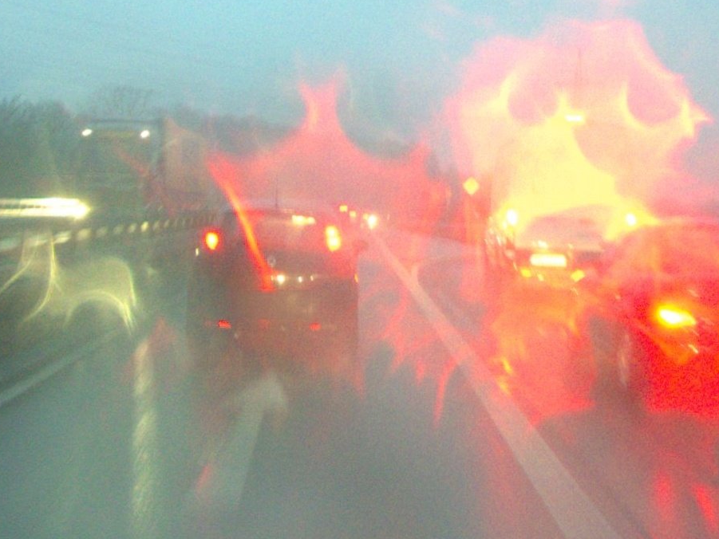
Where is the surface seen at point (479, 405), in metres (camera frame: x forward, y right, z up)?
(9.49, 0.88, -0.94)

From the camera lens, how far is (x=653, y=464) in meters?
8.85

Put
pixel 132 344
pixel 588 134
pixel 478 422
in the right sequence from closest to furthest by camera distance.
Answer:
pixel 478 422
pixel 132 344
pixel 588 134

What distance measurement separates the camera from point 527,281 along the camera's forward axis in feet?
62.2

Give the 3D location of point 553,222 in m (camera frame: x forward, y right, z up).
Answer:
(18.96, 2.85, 0.67)

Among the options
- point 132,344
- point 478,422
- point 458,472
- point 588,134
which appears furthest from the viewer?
point 588,134

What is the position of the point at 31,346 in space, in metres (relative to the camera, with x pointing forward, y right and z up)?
(11.60, -2.94, -0.66)

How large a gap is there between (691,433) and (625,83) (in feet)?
35.0

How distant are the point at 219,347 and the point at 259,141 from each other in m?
1.71

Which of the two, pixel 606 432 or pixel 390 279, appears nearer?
pixel 606 432

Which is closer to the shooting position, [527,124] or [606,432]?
[606,432]

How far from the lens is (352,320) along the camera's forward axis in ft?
36.5

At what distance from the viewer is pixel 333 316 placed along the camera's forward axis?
11.1 m

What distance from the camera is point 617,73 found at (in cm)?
1885

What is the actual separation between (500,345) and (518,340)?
0.26 metres

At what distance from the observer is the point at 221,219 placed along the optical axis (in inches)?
439

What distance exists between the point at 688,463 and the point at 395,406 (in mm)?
2028

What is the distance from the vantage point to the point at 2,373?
33.8 feet

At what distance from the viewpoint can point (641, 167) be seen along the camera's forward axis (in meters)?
18.9

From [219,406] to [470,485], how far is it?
4633 mm

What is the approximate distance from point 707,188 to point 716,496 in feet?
6.58

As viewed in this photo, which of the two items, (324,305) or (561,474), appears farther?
(324,305)

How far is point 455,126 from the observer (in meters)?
59.3
